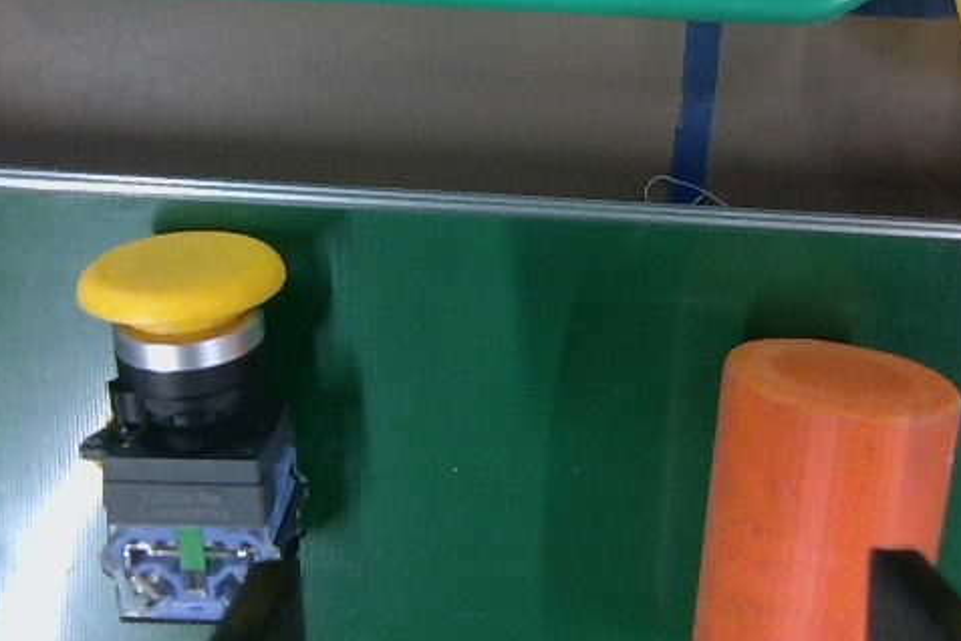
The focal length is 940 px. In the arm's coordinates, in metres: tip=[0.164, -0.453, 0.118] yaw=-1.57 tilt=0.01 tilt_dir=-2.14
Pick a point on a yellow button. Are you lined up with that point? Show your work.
Yellow button: pixel (186, 283)
Going straight down, the gripper lands at: (561, 466)
Error right in the picture ≈ -0.073 m
Error up in the picture ≈ 0.048 m
Picture right, in the arm's axes = (cos(yaw), sin(yaw)) = (cos(-1.57), sin(-1.57)) = (0.001, -1.000)
Picture up, in the arm's axes = (-sin(yaw), cos(yaw)) = (1.000, 0.001)
Move = error right × picture right + error up × picture up = -0.073 × (0.001, -1.000) + 0.048 × (1.000, 0.001) = (0.048, 0.073) m
New position = tip + move = (0.164, -0.453) + (0.048, 0.073) = (0.212, -0.380) m
Length of the move = √(0.048² + 0.073²) = 0.087 m
Lined up (within 0.02 m)? 0.087 ≥ 0.02, so no
